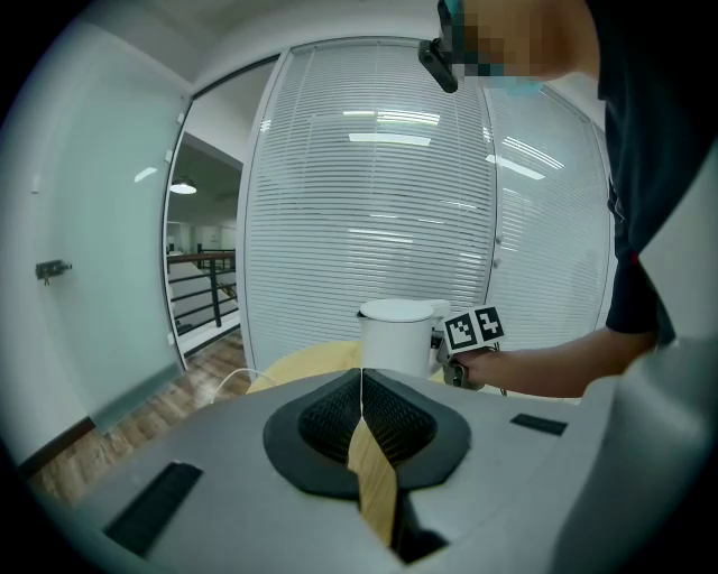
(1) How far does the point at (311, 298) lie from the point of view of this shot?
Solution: That's 73.3 centimeters.
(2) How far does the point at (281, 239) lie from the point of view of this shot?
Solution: That's 69.6 centimeters.
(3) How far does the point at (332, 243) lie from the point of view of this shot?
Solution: That's 68.2 centimeters.
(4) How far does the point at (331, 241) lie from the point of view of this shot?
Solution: That's 68.1 centimeters.
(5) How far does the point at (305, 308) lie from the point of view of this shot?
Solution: That's 74.4 centimeters.
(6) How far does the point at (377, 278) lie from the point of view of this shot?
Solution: That's 68.9 centimeters.
